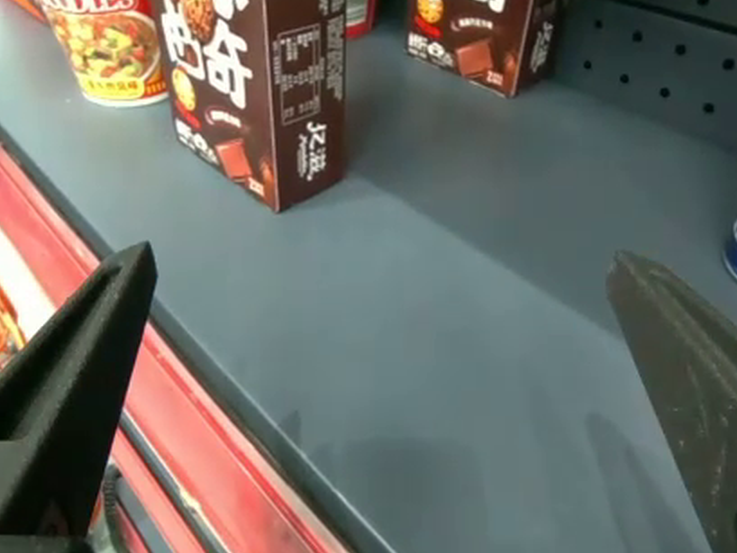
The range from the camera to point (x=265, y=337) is 23 cm.
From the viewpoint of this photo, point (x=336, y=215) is 28 cm away.
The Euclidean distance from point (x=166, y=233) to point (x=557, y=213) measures 18 cm.
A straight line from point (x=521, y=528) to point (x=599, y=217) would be 16 cm long.
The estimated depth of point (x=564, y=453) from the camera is 20 cm.
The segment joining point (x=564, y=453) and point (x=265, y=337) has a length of 11 cm.
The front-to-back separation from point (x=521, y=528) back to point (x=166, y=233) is 9 cm.
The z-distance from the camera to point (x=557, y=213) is 28 cm.
